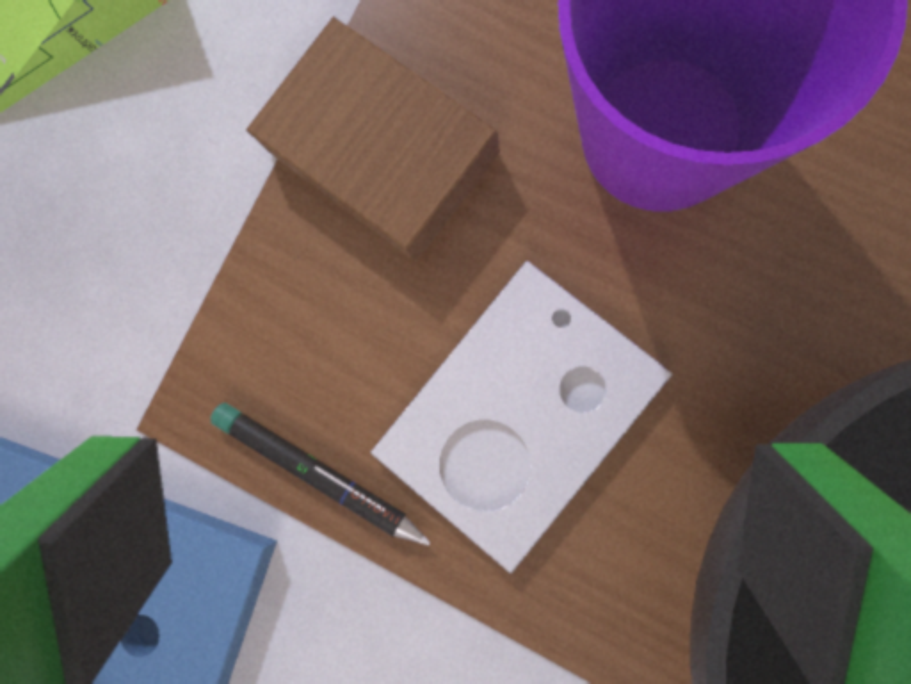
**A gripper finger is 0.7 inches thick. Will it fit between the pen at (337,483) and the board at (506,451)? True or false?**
False.

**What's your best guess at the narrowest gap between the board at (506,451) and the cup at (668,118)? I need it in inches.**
Approx. 1.5 inches.

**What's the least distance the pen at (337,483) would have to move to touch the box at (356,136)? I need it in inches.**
Approx. 3.3 inches.

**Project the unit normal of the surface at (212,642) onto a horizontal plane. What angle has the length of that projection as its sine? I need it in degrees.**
Approx. 0°.

